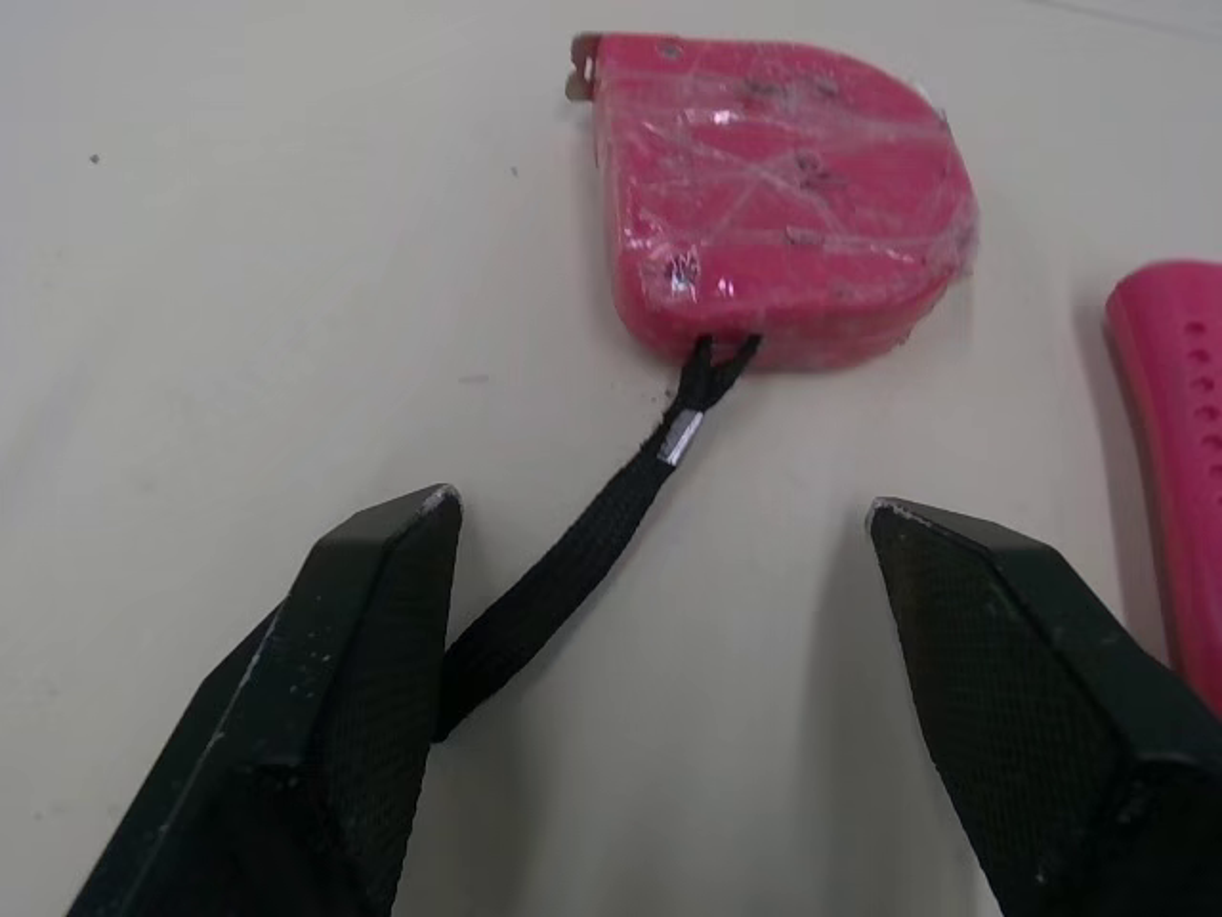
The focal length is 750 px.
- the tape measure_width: 5.6 centimetres
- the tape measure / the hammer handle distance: 6.4 centimetres
